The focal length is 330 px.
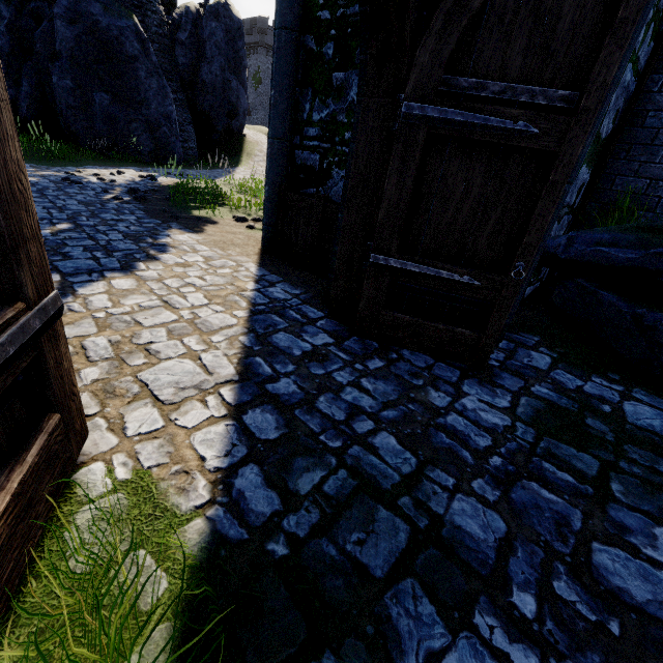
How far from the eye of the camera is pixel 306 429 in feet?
7.41

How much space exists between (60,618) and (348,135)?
514cm

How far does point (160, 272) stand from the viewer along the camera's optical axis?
14.1 ft

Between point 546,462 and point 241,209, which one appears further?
point 241,209

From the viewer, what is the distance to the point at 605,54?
7.14 feet

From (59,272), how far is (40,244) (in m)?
3.14

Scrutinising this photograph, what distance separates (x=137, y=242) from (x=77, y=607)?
5148mm

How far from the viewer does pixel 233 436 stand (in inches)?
82.8

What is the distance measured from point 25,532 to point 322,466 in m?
1.35

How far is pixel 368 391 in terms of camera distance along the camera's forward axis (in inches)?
108

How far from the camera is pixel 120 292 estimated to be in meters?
3.63

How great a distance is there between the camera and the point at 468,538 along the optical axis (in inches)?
68.9

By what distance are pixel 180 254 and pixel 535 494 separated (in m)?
5.19

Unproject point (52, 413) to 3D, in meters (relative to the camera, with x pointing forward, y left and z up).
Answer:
(1.54, 1.30, -0.38)

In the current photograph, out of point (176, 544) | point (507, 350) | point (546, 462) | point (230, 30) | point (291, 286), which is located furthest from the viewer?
point (230, 30)

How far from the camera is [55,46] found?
49.7 feet

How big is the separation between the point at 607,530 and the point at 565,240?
3.12 meters

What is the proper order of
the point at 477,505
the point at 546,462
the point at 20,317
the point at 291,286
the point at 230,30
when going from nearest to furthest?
the point at 20,317 → the point at 477,505 → the point at 546,462 → the point at 291,286 → the point at 230,30

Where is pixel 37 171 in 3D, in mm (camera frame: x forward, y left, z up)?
(9672, 8569, 4670)

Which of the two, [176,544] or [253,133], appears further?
[253,133]

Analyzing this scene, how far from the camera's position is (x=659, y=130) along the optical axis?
4.18m

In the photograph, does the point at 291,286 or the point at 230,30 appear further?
the point at 230,30

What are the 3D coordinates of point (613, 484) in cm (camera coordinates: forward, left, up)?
(217, -185, -100)
